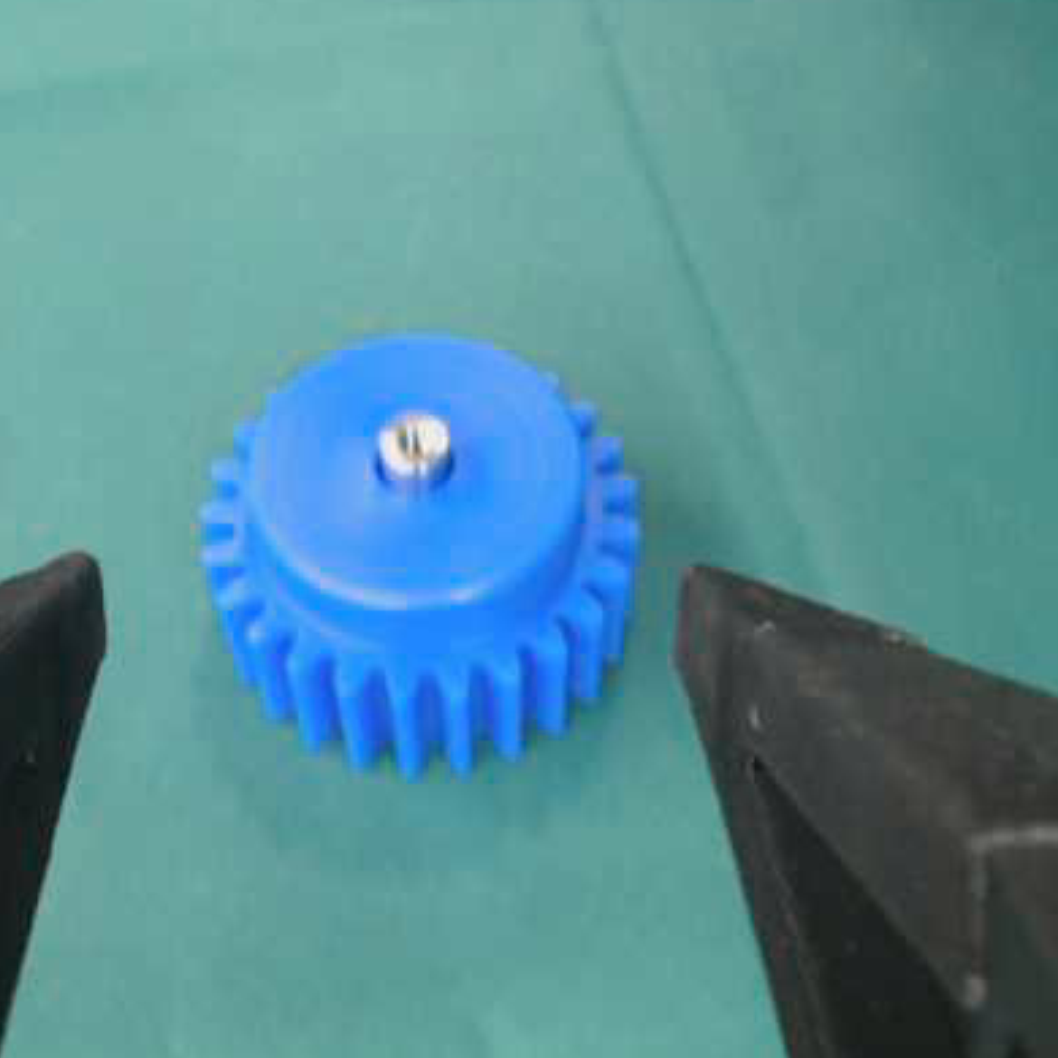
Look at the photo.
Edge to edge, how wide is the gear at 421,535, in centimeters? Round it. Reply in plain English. The real width of the gear at 421,535 is roughly 8 cm.
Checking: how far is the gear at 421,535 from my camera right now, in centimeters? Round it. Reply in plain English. The gear at 421,535 lies at roughly 30 cm from the camera.
